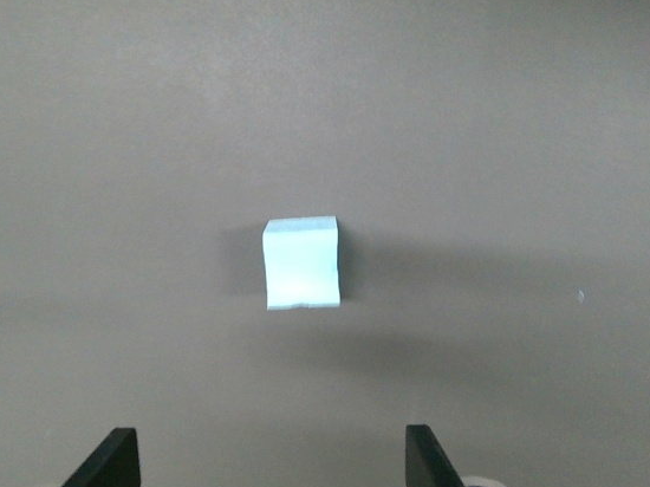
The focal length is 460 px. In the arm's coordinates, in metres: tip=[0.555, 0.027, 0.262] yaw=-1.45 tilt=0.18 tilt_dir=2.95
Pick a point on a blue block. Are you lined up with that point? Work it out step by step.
Blue block: pixel (303, 264)
Going straight down, the gripper lands at: (305, 286)
Offset right in the picture ≈ -0.002 m
Offset up in the picture ≈ 0.019 m
Picture right, in the arm's axes = (cos(yaw), sin(yaw)) = (cos(-1.45), sin(-1.45)) = (0.121, -0.993)
Picture up, in the arm's axes = (-sin(yaw), cos(yaw)) = (0.993, 0.121)
Move = offset right · picture right + offset up · picture up = -0.002 · (0.121, -0.993) + 0.019 · (0.993, 0.121) = (0.019, 0.004) m
Target = tip + move = (0.555, 0.027) + (0.019, 0.004) = (0.574, 0.031) m
Distance to move = √(0.019² + 0.004²) = 0.019 m
Lined up (within 0.02 m)? 0.019 < 0.02, so yes
